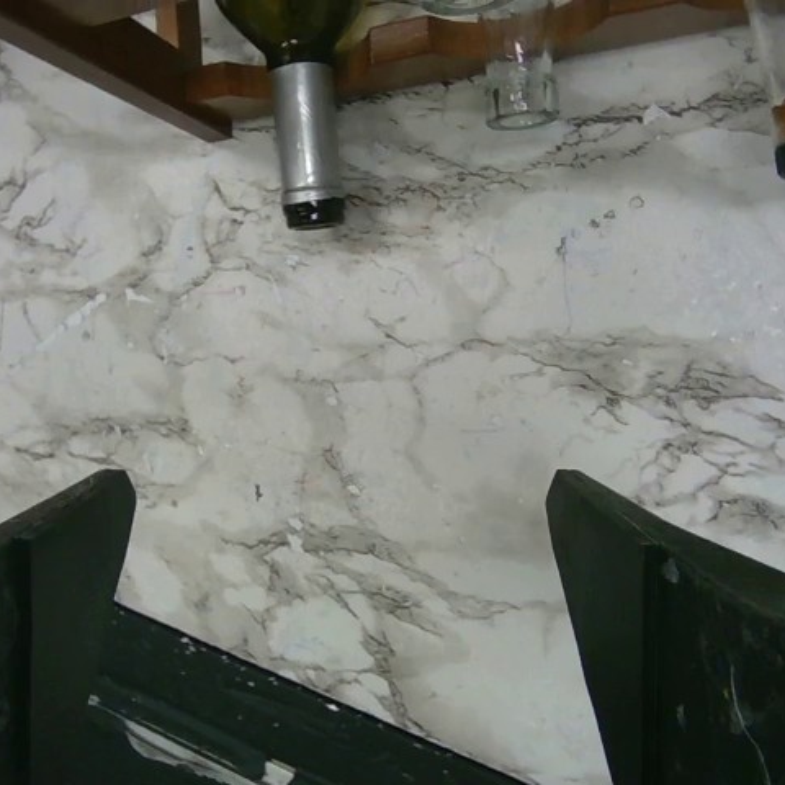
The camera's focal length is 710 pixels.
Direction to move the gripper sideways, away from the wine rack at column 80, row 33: right.
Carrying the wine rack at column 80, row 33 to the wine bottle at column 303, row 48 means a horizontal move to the right in the frame.
